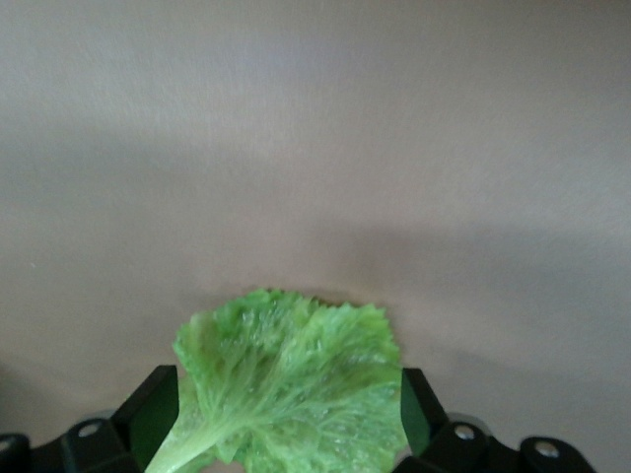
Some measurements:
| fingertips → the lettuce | 18 mm |
